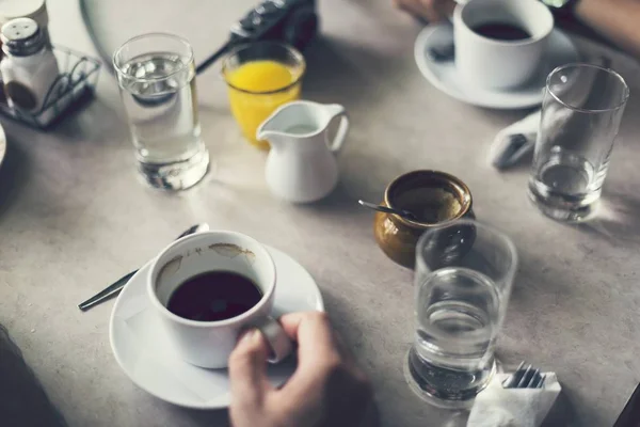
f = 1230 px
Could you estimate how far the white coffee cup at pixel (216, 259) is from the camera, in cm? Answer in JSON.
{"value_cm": 85.4}
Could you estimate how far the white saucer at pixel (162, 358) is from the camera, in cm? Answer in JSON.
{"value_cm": 83.3}
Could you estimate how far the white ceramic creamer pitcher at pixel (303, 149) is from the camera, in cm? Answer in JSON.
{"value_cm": 93.6}
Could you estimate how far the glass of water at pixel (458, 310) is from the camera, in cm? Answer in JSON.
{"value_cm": 84.7}
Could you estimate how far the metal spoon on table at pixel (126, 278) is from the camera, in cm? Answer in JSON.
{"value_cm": 91.1}
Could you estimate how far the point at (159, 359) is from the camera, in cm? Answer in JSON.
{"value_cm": 83.2}
